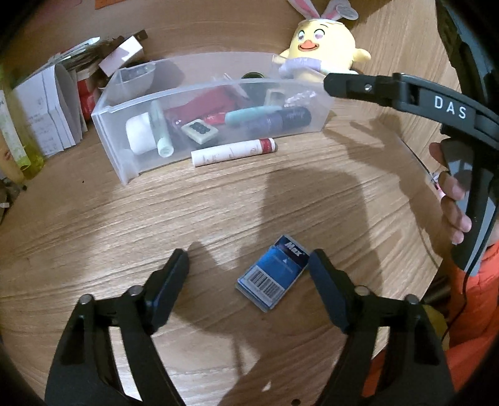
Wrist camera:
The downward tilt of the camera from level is 53°.
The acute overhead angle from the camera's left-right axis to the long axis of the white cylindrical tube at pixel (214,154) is 21°.
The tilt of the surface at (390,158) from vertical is 90°.
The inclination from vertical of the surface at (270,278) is 89°.
